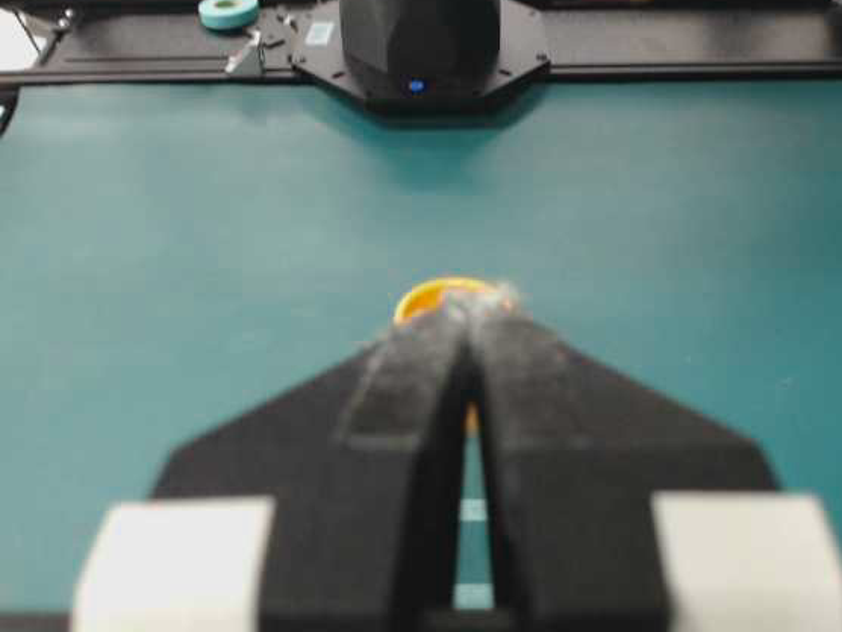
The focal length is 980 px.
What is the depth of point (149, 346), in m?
0.55
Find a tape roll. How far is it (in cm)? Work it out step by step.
Position in the image: (223, 11)
Edge pixels: (199, 14), (257, 7)
Size in the image = sqrt((257 - 199)^2 + (14 - 7)^2) = 58 px
Real size ≈ 5.0 cm
Distance = focal length * real size / size in the image = 980 * 5.0 / 58 = 84.5 cm
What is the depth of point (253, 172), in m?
0.69
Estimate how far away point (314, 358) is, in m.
0.55
